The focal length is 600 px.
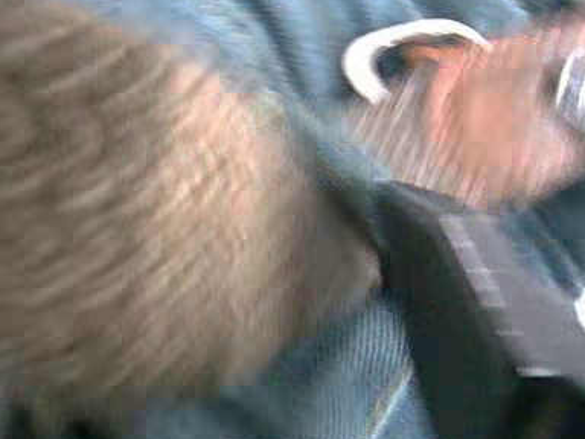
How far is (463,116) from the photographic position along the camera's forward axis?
0.401 feet

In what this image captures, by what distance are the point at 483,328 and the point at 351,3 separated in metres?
0.11

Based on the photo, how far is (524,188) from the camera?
125 mm

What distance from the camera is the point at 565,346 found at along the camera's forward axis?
0.07m

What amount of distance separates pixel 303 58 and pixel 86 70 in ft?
0.23

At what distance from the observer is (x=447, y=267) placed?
7.7cm

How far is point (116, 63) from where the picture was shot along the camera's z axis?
7.7cm

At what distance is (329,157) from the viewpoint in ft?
0.34

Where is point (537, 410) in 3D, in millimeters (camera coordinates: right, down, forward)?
(25, 20, 68)

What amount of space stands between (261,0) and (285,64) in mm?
16

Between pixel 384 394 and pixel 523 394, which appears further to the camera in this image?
pixel 384 394

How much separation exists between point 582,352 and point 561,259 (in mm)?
91

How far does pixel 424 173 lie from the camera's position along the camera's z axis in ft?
0.39

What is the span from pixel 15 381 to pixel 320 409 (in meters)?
0.05

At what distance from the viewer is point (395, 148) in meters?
0.12

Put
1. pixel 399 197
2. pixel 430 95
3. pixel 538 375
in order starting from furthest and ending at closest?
pixel 430 95, pixel 399 197, pixel 538 375

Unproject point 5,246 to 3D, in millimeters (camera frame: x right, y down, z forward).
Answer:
(-36, 3, 71)

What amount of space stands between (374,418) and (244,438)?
27 mm

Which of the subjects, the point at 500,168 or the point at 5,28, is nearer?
the point at 5,28

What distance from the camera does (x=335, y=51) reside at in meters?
0.14

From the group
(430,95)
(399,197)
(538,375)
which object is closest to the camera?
(538,375)

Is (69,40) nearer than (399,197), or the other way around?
(69,40)

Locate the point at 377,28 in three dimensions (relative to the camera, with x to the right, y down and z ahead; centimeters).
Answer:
(2.2, -5.0, 15.6)
